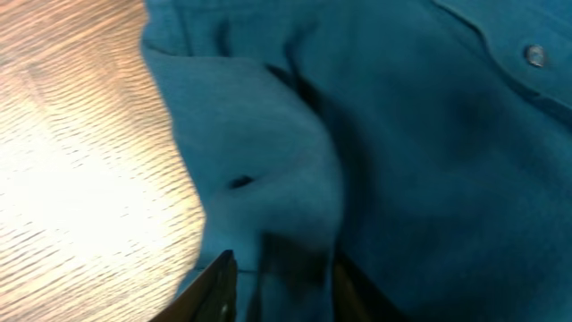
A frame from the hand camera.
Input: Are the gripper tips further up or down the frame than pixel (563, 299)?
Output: The gripper tips are further up in the frame.
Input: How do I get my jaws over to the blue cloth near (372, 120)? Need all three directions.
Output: For the jaws to reach the blue cloth, they need to travel 0.041 meters to the right, 0.029 meters up and 0.062 meters forward.
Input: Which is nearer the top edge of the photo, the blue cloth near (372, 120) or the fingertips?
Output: The blue cloth near (372, 120) is nearer the top of the photo than the fingertips.
